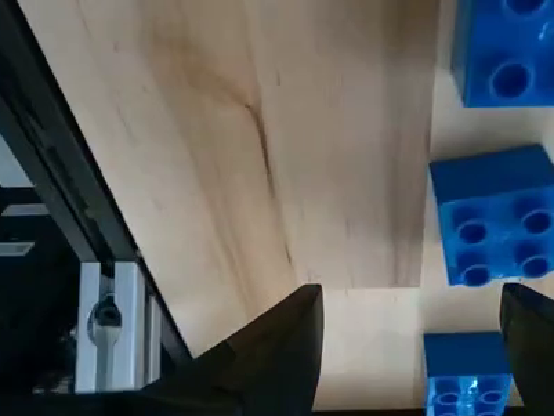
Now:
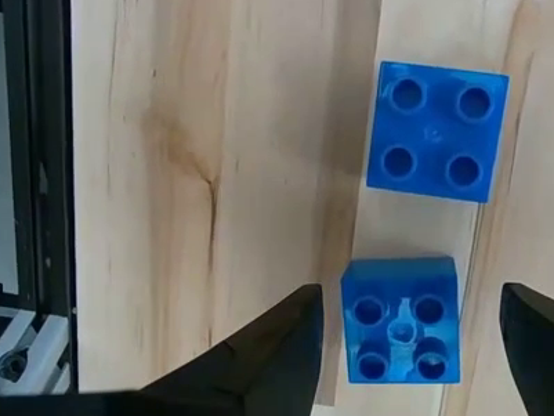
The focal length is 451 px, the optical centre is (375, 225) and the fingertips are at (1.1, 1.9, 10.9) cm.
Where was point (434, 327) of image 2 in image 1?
[540, 234]
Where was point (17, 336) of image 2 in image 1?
[96, 286]
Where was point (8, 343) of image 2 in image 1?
[92, 294]
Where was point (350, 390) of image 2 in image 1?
[434, 273]
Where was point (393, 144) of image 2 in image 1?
[505, 60]
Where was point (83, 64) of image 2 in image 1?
out of view
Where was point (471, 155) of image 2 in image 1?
out of view
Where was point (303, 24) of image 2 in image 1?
out of view
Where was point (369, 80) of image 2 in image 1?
out of view
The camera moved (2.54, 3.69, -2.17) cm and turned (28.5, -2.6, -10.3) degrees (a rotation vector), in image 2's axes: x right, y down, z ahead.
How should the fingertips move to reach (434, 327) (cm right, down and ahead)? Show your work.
Match in image 1: (540, 234)
Lens distortion: small
Without the rotation = (540, 234) rotated by (-28.5, 2.6, 10.3) degrees = (567, 524)
Parallax in y = 524 − 327 = 197 px
Pixels from centre = 524 − 225 = 299 px
Depth = (focal length × move down − pixels from centre × move ahead) ÷ parallax = (451 × 3.69 − 299 × (-2.17)) ÷ 197 = (1664.19 − (-648.83)) ÷ 197 = 2313.02 ÷ 197 = 11.7 cm
Right of the camera = (x − centre x) × depth ÷ focal length = (434 − 375) × 11.7 ÷ 451 = 1.5 cm
Down from the camera = (y − centre y) × depth ÷ focal length = (327 − 225) × 11.7 ÷ 451 = 2.6 cm
Offset = (right, down, depth) − fingertips = (1.5, 2.6, 11.7) − (1.1, 1.9, 10.9) = (0.4, 0.7, 0.8) cm
Between the fingers? maybe
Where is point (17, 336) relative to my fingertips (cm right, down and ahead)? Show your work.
Match in image 1: (96, 286)
Lens distortion: small
Without the rotation = (96, 286) rotated by (-28.5, 2.6, 10.3) degrees = (46, 483)
Parallax in y = 483 − 336 = 147 px
Pixels from centre = 483 − 225 = 258 px
Depth = (focal length × move down − pixels from centre × move ahead) ÷ parallax = (451 × 3.69 − 258 × (-2.17)) ÷ 147 = (1664.19 − (-559.86)) ÷ 147 = 2224.05 ÷ 147 = 15.1 cm
Right of the camera ≈ -12.2 cm
Down from the camera ≈ 3.8 cm
Offset = (right, down, depth) − fingertips = (-12.2, 3.8, 15.1) − (1.1, 1.9, 10.9) = (-13.3, 1.9, 4.2) cm
Between the fingers? no
